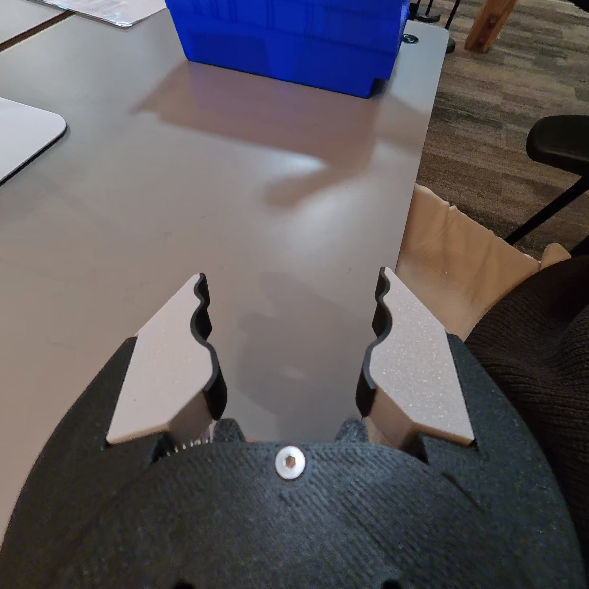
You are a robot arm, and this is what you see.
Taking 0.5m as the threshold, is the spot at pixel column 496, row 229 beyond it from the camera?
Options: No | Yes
Yes

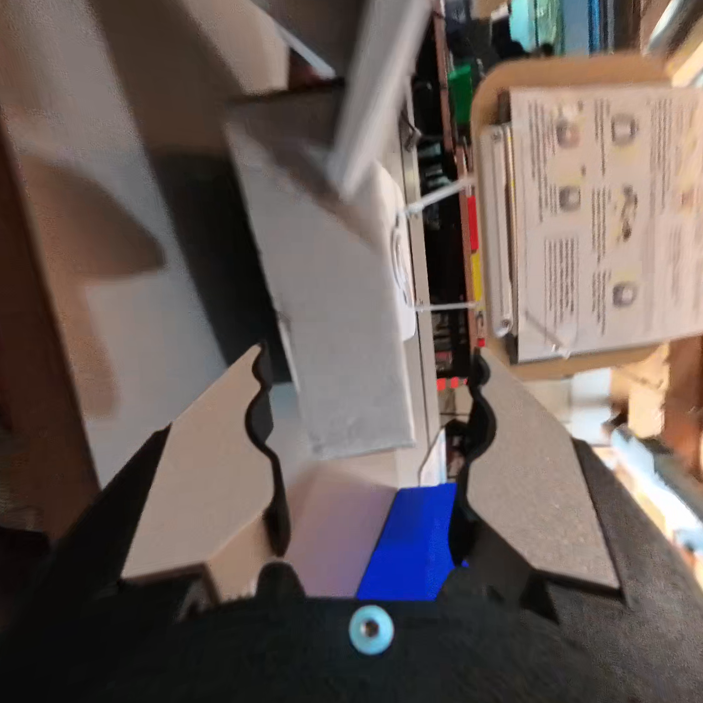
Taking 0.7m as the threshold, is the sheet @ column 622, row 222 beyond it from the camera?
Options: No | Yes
No

